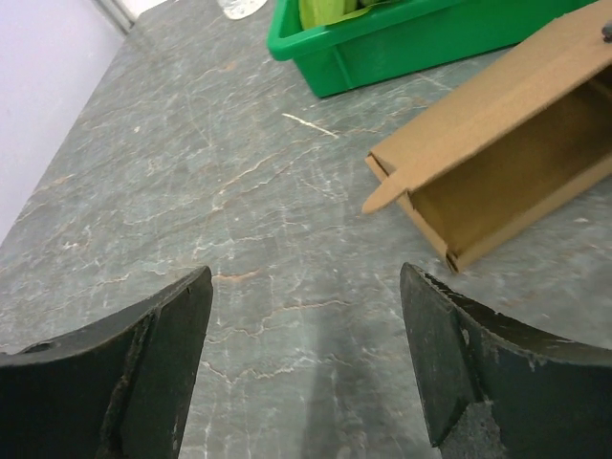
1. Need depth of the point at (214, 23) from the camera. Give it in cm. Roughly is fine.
49 centimeters
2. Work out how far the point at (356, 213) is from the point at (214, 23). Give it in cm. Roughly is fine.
40 centimeters
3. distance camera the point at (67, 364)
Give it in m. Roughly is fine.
0.06 meters
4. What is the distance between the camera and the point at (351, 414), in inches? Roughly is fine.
7 inches
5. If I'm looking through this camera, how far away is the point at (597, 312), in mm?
159 millimeters
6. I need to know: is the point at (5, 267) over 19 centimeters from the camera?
yes
